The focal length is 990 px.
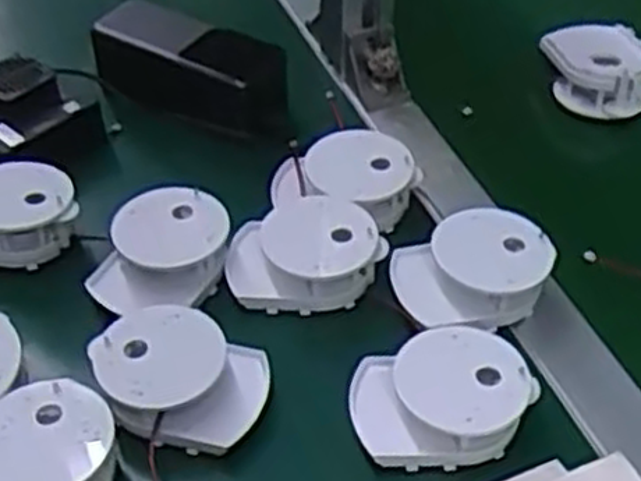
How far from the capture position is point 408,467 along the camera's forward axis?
0.47m

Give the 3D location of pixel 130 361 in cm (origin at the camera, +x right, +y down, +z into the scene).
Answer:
(-9.3, 5.9, 48.2)

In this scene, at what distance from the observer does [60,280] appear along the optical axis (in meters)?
0.56

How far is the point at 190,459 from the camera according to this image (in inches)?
18.81

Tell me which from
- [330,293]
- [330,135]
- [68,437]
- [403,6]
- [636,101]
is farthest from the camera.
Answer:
[403,6]

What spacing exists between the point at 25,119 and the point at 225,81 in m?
0.13

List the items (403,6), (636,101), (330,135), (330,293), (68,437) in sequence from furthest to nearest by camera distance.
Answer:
(403,6) > (636,101) > (330,135) > (330,293) > (68,437)

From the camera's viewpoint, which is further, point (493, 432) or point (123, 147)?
point (123, 147)

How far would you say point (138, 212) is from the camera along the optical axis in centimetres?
55.4

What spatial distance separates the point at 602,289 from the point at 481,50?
1.871ft

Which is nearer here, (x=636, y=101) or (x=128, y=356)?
(x=128, y=356)

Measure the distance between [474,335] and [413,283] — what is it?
0.07 metres

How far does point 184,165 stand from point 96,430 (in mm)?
230

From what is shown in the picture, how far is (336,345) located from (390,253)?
0.06 meters

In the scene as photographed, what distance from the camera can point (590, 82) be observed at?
655mm

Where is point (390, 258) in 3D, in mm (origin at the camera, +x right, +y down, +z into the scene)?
(38, 10, 545)

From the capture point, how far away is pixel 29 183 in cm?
56.8

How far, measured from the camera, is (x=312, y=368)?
20.10 inches

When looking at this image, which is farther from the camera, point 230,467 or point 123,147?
point 123,147

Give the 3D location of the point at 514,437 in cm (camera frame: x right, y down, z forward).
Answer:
(9.2, 9.3, 46.7)

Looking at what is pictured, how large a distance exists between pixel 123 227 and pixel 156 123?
0.388 ft

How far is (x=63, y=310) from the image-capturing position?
549 mm

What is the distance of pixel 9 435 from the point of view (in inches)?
17.69
